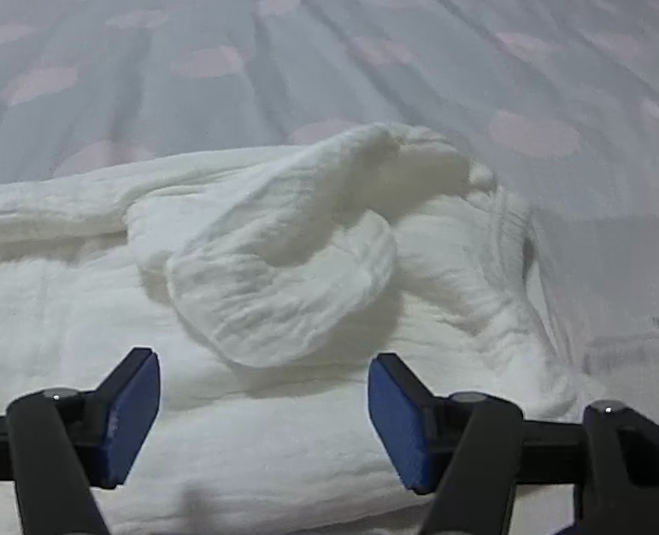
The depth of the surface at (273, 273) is 23 cm.
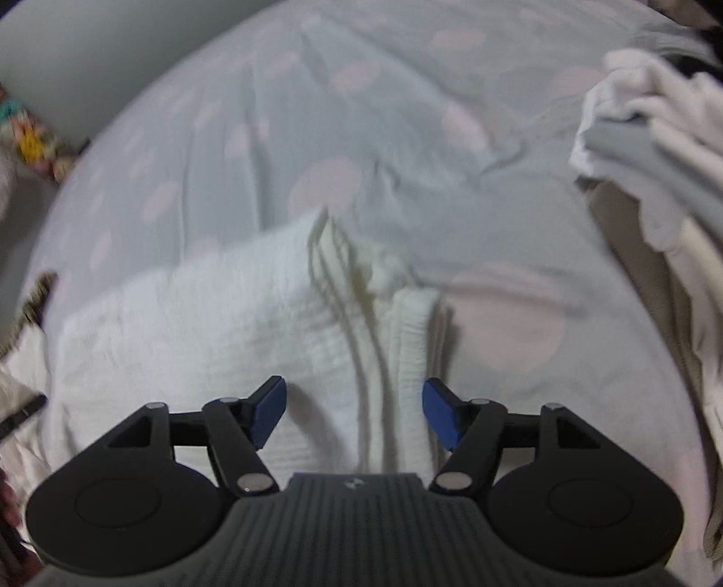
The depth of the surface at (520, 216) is 19 cm.
